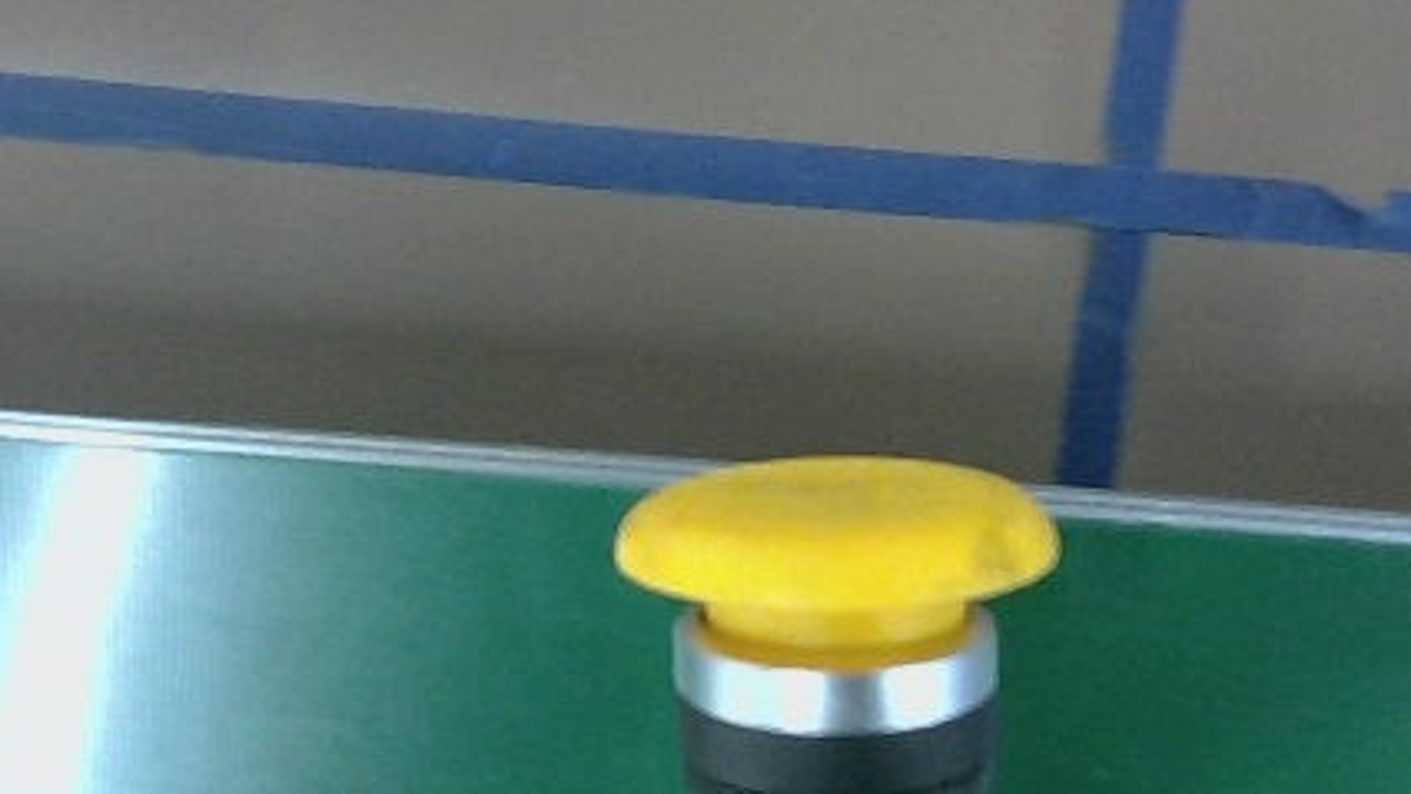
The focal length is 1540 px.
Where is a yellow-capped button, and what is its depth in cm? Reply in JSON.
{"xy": [825, 556], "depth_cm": 13.7}
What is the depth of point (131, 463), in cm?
18.5
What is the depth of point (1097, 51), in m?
0.246
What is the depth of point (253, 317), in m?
0.252
